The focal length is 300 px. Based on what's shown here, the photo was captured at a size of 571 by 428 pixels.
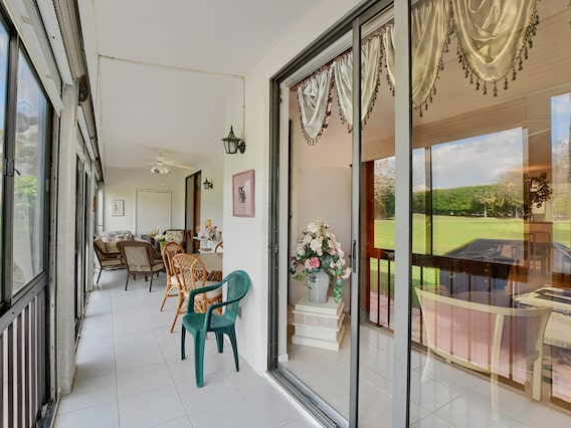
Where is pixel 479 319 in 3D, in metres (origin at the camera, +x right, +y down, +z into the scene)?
(1.24, 0.68, 1.98)

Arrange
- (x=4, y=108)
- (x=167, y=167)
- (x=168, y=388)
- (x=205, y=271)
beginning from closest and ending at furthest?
(x=4, y=108), (x=168, y=388), (x=205, y=271), (x=167, y=167)

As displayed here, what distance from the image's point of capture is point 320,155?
12.4 feet

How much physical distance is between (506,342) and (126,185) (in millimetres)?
8939

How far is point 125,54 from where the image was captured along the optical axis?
2242mm

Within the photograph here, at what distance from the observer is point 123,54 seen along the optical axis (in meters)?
2.24

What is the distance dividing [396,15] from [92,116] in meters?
3.59

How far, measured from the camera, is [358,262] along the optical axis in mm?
1633

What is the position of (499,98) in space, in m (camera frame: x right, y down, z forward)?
(1.27, -0.69, 1.85)

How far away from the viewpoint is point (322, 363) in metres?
2.60

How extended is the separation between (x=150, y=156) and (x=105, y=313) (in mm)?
3772

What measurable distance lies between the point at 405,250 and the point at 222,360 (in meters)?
2.03

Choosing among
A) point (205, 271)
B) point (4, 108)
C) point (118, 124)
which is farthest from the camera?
point (118, 124)

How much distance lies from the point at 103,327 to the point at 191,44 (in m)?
3.12

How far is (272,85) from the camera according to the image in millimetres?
2396

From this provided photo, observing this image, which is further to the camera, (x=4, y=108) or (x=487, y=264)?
(x=487, y=264)

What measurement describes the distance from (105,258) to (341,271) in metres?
4.71

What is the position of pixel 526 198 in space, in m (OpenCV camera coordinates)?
(1.62, -0.11, 2.10)

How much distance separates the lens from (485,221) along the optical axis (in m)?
2.12

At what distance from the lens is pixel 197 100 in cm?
321

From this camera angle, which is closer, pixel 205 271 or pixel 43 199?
pixel 43 199

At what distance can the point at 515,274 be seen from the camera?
2.16 m

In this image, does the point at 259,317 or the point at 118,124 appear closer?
the point at 259,317
